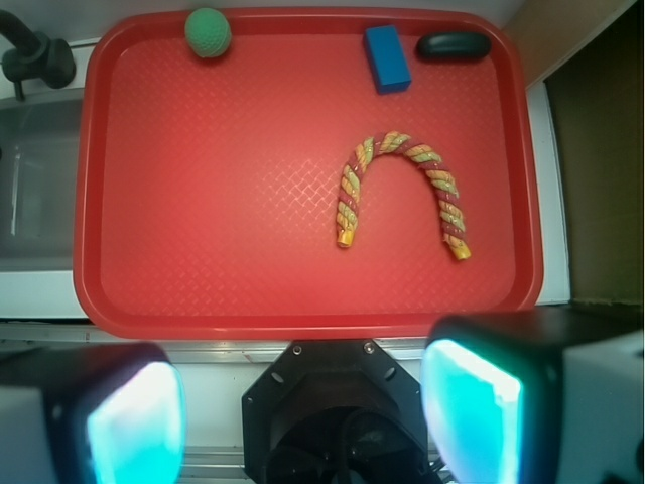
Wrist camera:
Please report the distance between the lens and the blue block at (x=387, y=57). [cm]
Looks like 30.1 cm.
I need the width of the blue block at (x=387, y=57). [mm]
Looks like 33 mm.
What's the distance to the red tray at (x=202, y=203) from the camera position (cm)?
It's roughly 29.9 cm from the lens.
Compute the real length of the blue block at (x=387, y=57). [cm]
It's about 6.4 cm long.
